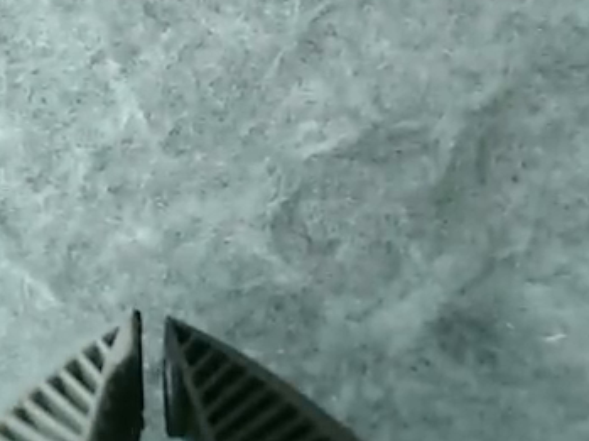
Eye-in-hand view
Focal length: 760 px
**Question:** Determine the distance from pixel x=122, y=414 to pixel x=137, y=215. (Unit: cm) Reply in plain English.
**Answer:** The vector from pixel x=122, y=414 to pixel x=137, y=215 has a length of 7.5 centimetres.

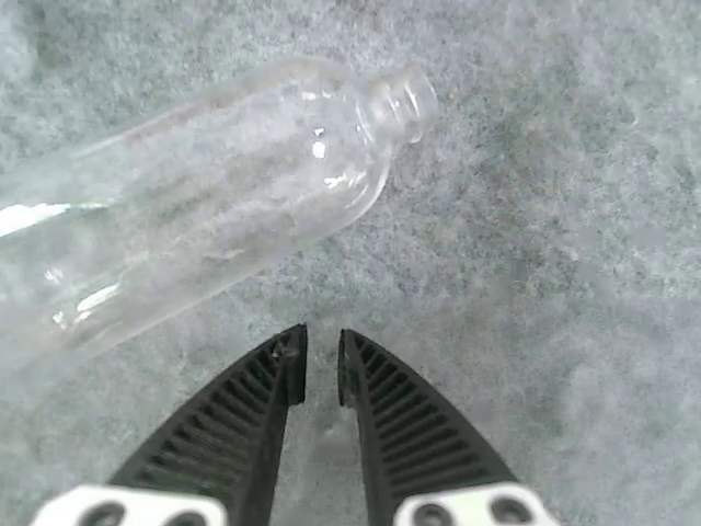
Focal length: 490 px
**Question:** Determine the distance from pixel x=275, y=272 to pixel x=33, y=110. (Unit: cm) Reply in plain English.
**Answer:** The vector from pixel x=275, y=272 to pixel x=33, y=110 has a length of 7.5 centimetres.

